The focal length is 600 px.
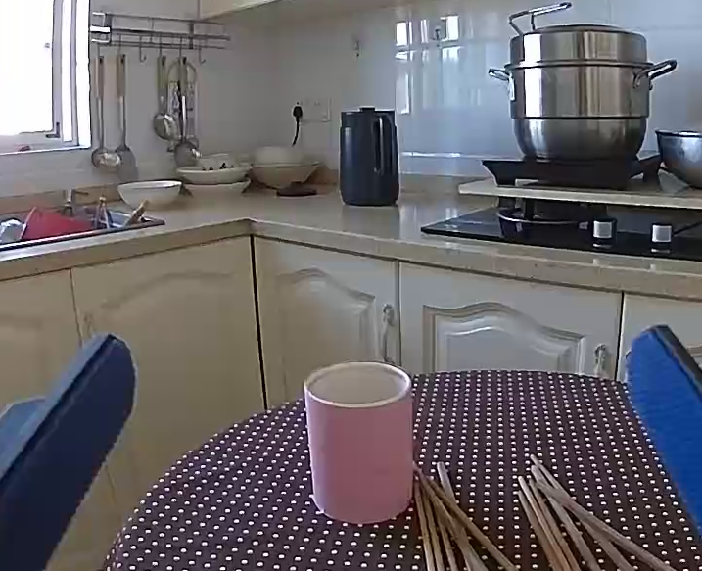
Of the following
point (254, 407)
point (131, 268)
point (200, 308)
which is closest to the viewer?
point (131, 268)

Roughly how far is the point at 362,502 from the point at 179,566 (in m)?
0.146

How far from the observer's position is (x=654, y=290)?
75.8 centimetres

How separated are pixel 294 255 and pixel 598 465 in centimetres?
83.8

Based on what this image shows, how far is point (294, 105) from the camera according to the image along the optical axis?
192.0 cm

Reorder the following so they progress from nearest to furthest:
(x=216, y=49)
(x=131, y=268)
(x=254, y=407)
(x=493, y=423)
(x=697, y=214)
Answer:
1. (x=493, y=423)
2. (x=697, y=214)
3. (x=131, y=268)
4. (x=254, y=407)
5. (x=216, y=49)

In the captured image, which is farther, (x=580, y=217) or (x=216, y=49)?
(x=216, y=49)

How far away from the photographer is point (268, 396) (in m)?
1.406

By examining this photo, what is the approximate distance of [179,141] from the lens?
171.6cm

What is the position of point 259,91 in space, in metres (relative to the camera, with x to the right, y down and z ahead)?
(-0.303, -0.626, 1.889)

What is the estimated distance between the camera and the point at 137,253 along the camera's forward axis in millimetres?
1094

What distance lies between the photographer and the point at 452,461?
53.5 centimetres

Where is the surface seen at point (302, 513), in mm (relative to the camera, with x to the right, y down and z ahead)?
(-40, 188, 468)

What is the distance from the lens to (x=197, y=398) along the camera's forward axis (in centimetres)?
124.9

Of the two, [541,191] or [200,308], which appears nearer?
[541,191]

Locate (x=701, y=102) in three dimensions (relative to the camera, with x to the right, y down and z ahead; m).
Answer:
(0.759, -0.366, 1.101)

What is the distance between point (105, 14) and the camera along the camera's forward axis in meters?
1.458

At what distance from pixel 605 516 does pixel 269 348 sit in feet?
3.340

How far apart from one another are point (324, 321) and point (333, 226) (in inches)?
7.59

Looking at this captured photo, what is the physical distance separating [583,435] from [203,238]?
0.872m

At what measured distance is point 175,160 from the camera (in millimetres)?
1727

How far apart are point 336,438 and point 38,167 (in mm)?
1344

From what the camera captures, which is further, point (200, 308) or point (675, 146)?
point (200, 308)
